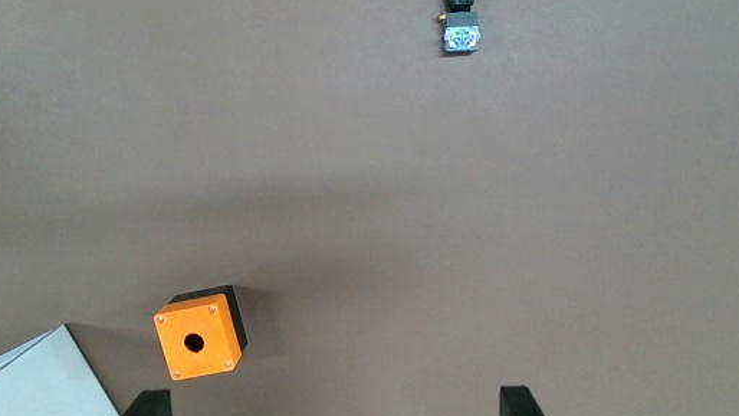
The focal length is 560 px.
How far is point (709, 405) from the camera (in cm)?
66.4
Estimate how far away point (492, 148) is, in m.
0.615
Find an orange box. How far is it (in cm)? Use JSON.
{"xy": [202, 333], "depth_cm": 59.5}
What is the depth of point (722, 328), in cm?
64.6
